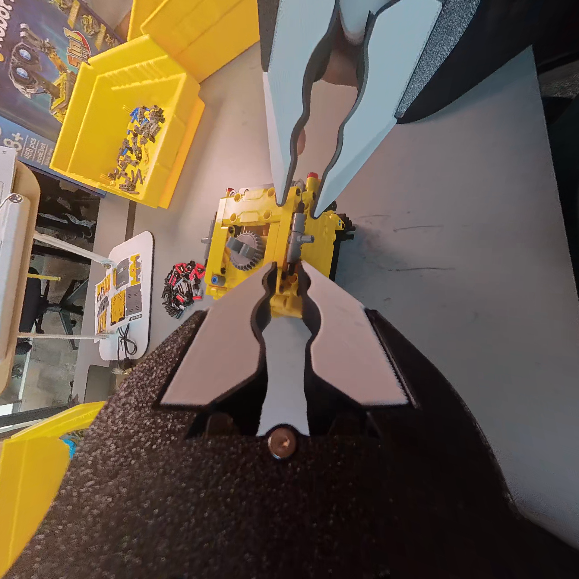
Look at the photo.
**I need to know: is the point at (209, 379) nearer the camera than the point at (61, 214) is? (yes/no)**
yes

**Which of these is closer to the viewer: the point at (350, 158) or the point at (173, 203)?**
The point at (350, 158) is nearer the lens.

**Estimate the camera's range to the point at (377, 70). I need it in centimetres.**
Around 11.2 cm.

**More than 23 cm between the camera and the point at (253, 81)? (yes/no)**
yes

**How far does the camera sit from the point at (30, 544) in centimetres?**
4.4 cm from the camera.

